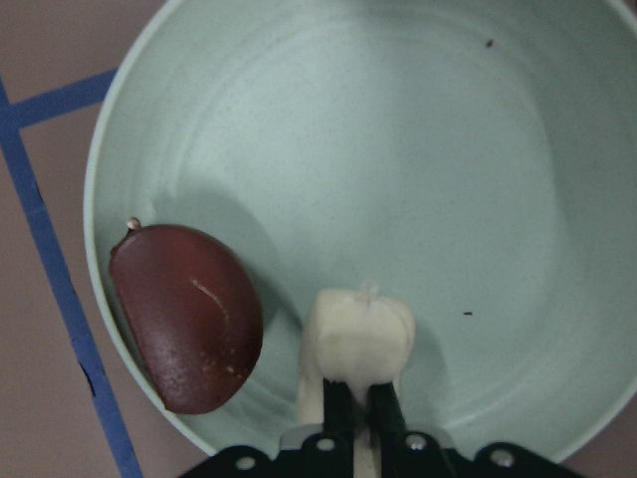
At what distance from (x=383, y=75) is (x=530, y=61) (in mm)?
49

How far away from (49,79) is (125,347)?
107mm

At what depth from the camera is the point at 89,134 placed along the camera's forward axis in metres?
0.180

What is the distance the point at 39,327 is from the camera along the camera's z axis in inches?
7.64

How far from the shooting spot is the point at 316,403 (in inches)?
6.10

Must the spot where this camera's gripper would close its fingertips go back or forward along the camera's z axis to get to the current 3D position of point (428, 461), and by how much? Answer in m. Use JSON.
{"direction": "back", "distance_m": 0.054}

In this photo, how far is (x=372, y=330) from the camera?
0.151 metres

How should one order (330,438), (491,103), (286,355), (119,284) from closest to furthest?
(330,438) → (119,284) → (491,103) → (286,355)

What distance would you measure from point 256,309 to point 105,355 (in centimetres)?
8.4

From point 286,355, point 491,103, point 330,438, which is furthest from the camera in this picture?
point 286,355

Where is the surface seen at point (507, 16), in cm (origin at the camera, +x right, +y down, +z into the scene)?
(6.2, -7.5, 15.3)

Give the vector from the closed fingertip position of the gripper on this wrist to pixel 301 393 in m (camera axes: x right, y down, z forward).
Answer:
(-0.020, -0.003, 0.003)

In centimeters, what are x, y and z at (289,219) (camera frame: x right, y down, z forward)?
(-1.2, -0.8, 17.5)

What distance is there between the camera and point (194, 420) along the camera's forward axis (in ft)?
0.558

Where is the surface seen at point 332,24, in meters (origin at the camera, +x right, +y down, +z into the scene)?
(0.004, -0.076, 0.162)

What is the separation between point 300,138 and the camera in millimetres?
170

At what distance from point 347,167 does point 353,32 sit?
47mm

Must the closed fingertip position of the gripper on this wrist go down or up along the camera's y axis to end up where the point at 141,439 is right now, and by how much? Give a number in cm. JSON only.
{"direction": "down", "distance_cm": 2.8}

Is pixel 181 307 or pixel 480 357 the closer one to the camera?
pixel 181 307

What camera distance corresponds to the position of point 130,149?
16.2 cm

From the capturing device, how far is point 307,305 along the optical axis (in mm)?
180

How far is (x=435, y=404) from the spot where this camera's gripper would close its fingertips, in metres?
0.039

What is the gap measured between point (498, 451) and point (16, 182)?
0.195m

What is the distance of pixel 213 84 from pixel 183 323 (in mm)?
85

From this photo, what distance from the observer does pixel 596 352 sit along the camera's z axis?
16.4 centimetres

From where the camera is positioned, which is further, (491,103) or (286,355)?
(286,355)

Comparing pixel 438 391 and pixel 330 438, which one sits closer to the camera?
pixel 330 438
